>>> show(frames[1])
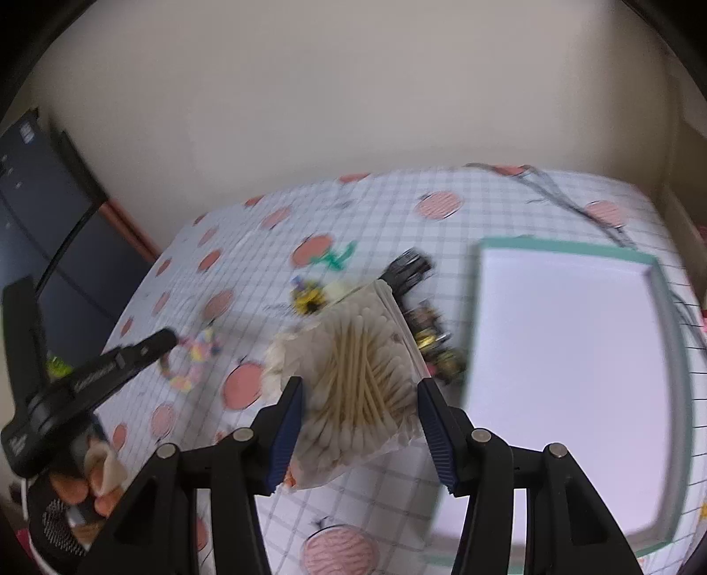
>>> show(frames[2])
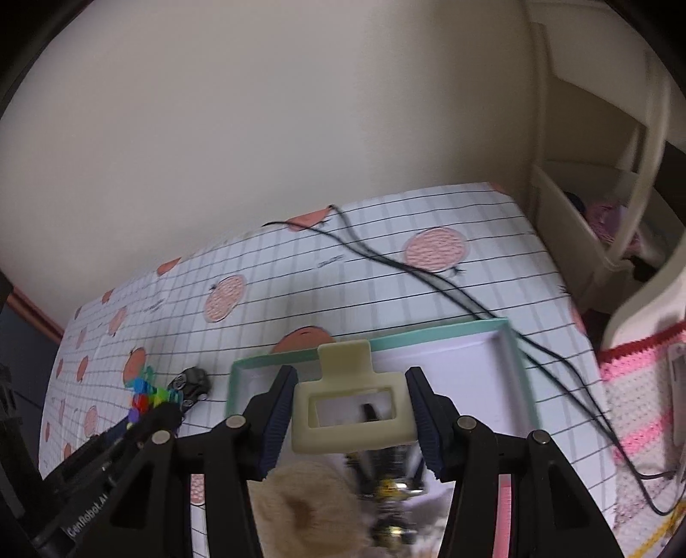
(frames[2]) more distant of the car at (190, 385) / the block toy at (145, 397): The car
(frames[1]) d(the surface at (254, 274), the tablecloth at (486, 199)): 37.5 centimetres
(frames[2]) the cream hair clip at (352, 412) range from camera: 19.1 centimetres
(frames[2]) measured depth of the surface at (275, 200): 38.0 centimetres
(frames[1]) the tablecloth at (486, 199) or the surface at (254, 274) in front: The tablecloth at (486, 199)
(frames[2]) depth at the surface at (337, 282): 27.3 centimetres
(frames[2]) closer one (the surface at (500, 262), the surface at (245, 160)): The surface at (500, 262)
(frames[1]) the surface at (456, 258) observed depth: 29.3 centimetres
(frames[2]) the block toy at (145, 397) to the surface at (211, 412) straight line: 11.7 centimetres
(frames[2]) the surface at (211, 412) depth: 22.5 centimetres
